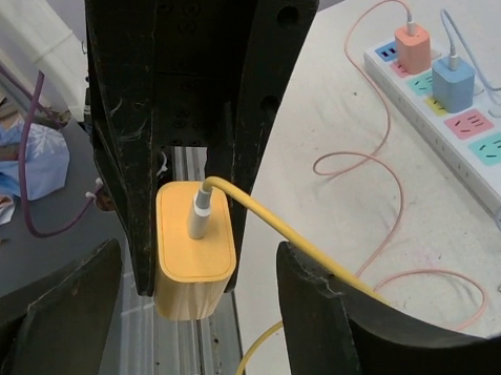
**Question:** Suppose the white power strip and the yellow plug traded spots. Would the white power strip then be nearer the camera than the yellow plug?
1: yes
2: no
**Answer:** 1

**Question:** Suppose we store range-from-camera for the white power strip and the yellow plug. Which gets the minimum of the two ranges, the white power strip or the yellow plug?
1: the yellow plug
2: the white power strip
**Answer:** 1

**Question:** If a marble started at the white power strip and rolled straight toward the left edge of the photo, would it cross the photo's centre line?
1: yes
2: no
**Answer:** 1

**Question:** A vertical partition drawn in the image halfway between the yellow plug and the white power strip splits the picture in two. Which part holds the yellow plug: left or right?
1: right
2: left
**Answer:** 2

